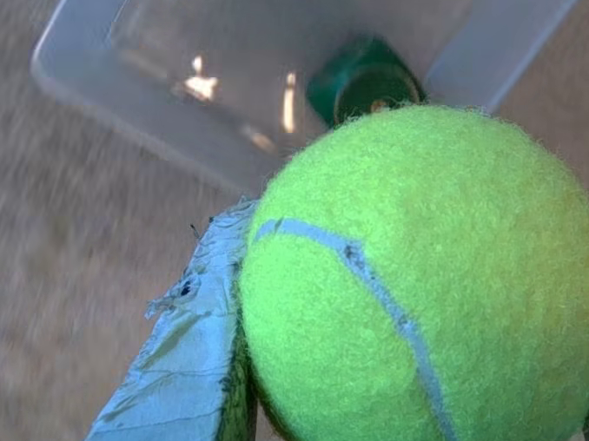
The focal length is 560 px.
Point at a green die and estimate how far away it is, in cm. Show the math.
Pixel: (361, 86)
Endpoints: (323, 121), (402, 59)
Size in pixels = sqrt((402 - 323)^2 + (121 - 59)^2) = 100 px
Actual size: about 4.9 cm
Distance from the camera = focal length * actual size / size in pixels = 560 * 4.9 / 100 = 27.4 cm
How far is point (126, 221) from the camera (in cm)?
32.8
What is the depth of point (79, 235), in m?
0.326
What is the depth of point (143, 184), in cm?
32.2
